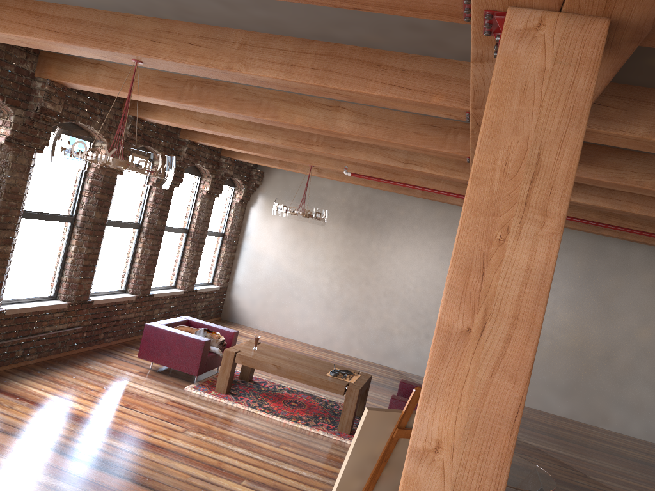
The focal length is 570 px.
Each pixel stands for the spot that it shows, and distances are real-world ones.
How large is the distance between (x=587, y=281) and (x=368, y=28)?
8464mm

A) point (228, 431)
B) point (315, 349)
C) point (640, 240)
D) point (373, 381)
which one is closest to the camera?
point (228, 431)

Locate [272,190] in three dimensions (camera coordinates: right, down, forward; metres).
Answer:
(-1.12, -0.58, 11.51)

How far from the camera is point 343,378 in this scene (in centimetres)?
693

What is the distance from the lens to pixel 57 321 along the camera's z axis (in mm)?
6862

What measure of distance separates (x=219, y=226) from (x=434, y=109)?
8220 mm

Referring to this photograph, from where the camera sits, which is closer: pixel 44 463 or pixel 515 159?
pixel 515 159

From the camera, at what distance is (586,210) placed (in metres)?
7.07

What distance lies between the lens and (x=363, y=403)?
7.30m

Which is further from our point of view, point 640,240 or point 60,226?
point 640,240

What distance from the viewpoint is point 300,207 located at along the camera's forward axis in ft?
25.5

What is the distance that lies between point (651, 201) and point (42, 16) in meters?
5.55

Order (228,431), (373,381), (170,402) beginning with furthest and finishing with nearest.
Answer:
(373,381) → (170,402) → (228,431)

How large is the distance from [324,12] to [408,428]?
2.10m

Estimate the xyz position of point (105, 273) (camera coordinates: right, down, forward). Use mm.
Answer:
(-3078, 748, 7846)

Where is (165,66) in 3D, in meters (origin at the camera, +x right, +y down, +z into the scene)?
(-1.10, -1.04, 3.85)

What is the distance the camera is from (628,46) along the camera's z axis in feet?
5.95

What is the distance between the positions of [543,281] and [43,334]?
21.2ft

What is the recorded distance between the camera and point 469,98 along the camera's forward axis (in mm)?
3171

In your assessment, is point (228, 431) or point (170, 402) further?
point (170, 402)

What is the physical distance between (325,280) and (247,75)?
786 cm

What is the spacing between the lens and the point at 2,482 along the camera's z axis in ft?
13.3

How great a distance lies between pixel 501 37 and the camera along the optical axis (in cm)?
172
